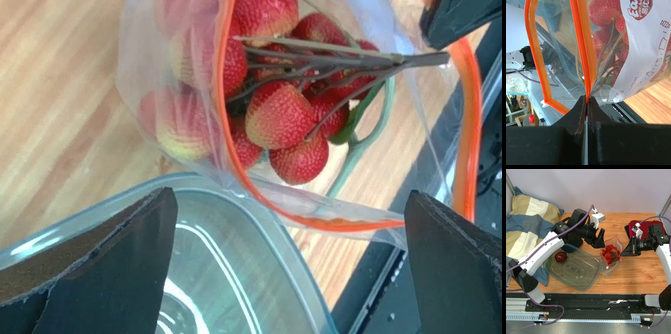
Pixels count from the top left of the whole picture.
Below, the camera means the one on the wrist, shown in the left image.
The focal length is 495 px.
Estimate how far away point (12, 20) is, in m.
0.376
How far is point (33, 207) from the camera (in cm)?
37.7
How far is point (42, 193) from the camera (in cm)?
37.9
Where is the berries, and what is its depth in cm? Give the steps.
Location: (273, 107)
Endpoints: (253, 141), (301, 93)
Apparent span = sqrt((301 - 253)**2 + (141 - 93)**2) = 68 px
Real span ~ 3.5 cm
Distance from the camera = focal length * real span / apparent span = 495 * 3.5 / 68 = 25.5 cm
